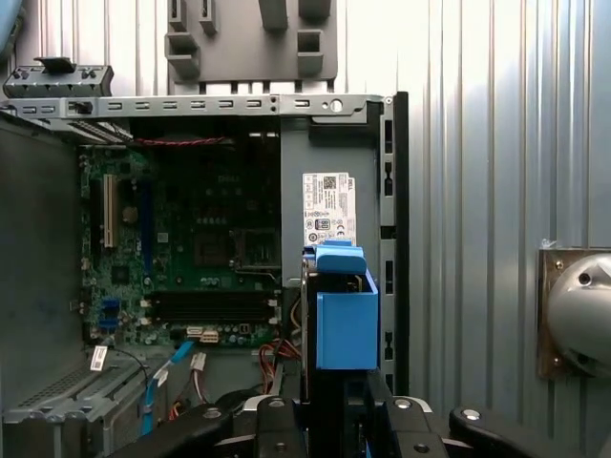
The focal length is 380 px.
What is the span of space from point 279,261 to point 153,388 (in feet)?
0.635

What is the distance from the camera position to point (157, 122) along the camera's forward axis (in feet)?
0.993

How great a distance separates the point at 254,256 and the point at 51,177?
0.235 m

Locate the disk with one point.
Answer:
[344, 320]

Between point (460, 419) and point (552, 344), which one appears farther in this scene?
point (552, 344)

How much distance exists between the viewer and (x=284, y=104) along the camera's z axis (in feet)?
0.963

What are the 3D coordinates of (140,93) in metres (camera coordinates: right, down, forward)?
(-0.206, -0.175, 0.468)

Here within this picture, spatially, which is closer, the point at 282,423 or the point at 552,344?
the point at 282,423

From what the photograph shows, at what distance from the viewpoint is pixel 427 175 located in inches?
18.40

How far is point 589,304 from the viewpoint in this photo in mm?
419

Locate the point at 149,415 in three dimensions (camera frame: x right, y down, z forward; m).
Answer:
(-0.166, 0.193, 0.397)

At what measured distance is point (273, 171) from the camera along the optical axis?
0.440 m

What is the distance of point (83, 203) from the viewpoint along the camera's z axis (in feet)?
1.463

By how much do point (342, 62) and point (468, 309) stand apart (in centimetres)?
34.5

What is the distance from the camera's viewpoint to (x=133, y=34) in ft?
1.529

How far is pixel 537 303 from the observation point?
18.31 inches

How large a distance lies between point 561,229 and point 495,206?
0.294ft
